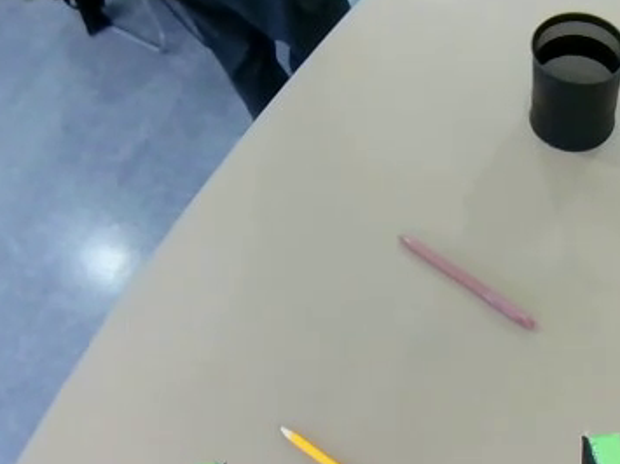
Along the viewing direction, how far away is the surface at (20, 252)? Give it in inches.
80.1in

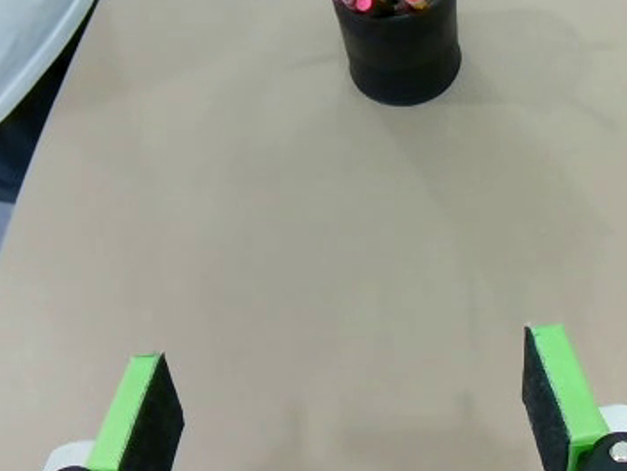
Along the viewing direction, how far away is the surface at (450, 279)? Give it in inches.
15.6in

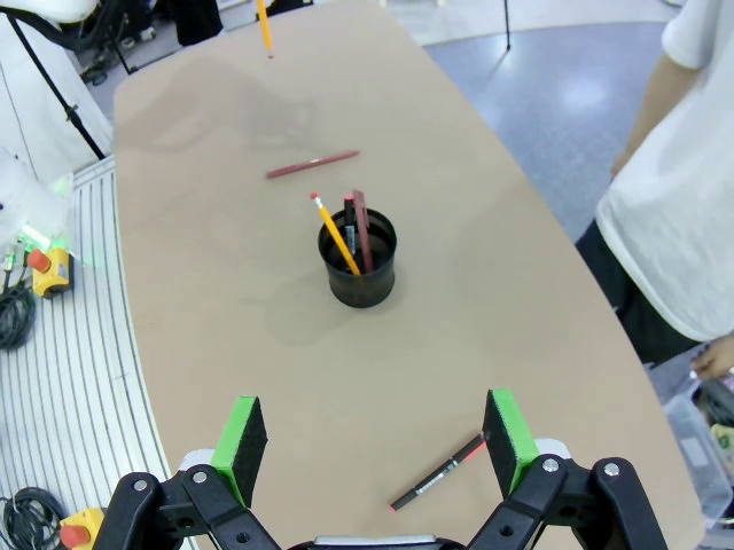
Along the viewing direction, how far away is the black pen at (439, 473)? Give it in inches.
16.5in

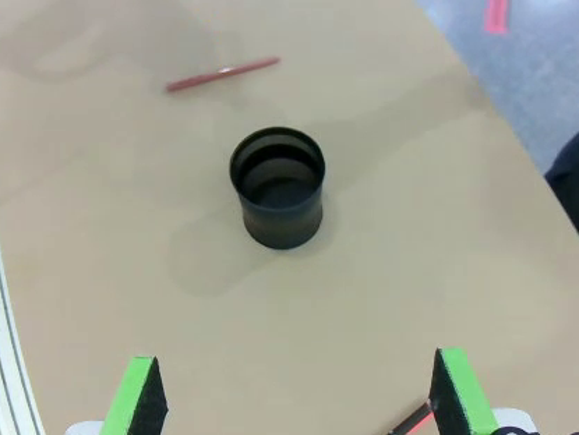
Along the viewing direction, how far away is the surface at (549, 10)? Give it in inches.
75.0in

